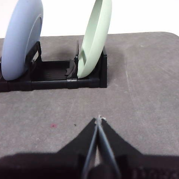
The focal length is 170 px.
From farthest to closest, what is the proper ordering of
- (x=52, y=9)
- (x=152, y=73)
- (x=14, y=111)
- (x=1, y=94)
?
(x=52, y=9), (x=152, y=73), (x=1, y=94), (x=14, y=111)

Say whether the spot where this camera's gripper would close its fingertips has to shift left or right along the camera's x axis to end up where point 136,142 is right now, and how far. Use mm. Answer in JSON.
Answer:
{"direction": "right", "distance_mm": 64}

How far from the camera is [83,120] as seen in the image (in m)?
0.300

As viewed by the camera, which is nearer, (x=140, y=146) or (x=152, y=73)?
(x=140, y=146)

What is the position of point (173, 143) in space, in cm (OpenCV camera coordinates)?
(12.8, 8.3, 25.2)

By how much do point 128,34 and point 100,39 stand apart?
0.468 metres

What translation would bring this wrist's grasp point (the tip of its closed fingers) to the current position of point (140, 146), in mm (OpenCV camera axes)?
(69, 61, 116)

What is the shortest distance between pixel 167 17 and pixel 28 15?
60.7 centimetres

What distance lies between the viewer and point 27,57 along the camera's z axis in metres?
0.354

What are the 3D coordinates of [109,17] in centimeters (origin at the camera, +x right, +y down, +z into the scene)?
(3.4, -12.5, 28.9)

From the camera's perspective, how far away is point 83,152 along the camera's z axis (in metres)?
0.073

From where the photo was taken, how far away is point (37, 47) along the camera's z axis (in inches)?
16.47

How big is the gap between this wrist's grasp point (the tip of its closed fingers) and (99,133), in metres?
0.029

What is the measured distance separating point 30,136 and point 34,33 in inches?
8.36

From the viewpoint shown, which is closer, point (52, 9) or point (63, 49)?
point (63, 49)

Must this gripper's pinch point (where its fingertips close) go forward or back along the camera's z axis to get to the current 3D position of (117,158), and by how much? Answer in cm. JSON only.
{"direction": "back", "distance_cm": 6.5}

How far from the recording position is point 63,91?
0.378 metres

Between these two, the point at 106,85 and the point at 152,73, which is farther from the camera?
the point at 152,73

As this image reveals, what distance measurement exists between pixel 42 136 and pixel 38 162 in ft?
0.794

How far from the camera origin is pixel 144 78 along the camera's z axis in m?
0.412

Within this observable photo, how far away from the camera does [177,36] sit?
679 mm

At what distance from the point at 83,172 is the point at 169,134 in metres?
0.244

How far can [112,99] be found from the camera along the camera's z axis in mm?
347

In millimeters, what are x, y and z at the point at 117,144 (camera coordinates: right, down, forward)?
(13, 27, 80)

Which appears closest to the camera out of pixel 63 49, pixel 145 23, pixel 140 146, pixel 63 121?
pixel 140 146

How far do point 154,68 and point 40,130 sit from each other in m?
0.332

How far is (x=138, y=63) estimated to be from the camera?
0.479 metres
